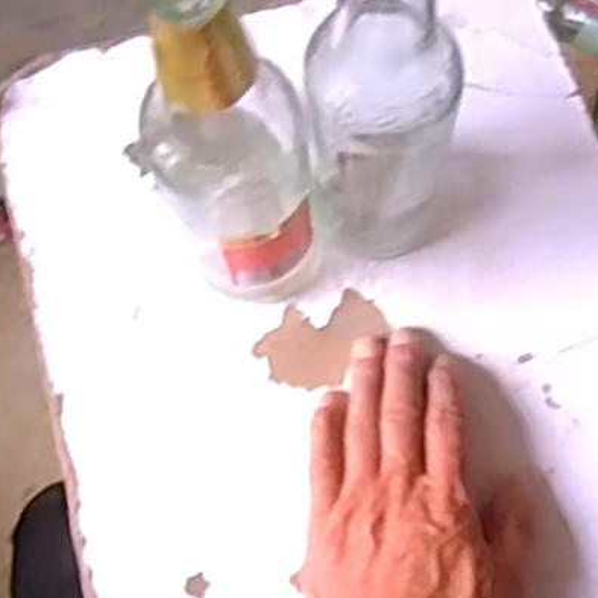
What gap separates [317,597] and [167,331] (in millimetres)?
158

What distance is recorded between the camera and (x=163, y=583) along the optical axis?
0.50 metres

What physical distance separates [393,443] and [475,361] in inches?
2.68

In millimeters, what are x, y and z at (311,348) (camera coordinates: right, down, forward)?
(8, 25, 535)

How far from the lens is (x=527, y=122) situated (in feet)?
1.85

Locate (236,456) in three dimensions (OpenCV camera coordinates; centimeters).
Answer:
(-3.1, 7.9, 52.4)

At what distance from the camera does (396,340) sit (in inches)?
20.52

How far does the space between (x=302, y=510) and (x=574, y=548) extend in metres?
0.14

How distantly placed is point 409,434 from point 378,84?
18.3 cm

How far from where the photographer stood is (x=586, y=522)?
50.1cm

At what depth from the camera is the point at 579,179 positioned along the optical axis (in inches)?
21.68

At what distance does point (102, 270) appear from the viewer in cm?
55.4

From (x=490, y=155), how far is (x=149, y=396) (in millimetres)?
228

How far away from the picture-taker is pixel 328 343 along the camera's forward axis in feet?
1.75

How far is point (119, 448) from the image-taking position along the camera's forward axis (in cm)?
52.3

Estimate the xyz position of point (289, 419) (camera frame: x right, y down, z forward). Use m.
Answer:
(-0.004, 0.061, 0.526)

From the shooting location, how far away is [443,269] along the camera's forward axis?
0.54 m
